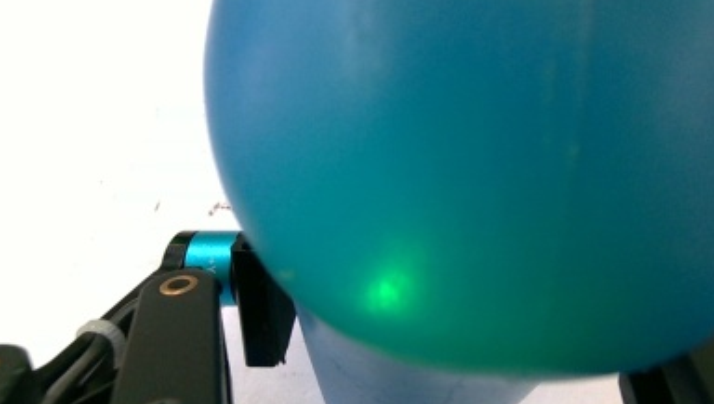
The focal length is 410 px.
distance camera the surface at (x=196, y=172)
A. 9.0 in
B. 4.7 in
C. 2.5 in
A.
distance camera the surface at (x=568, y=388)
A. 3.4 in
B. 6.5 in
B.
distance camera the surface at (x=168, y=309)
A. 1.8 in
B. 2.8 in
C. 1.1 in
B.
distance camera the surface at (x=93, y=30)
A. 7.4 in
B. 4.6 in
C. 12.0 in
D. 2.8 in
C.
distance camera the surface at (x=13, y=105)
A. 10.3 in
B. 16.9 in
A.
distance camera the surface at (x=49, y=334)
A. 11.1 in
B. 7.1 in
B.
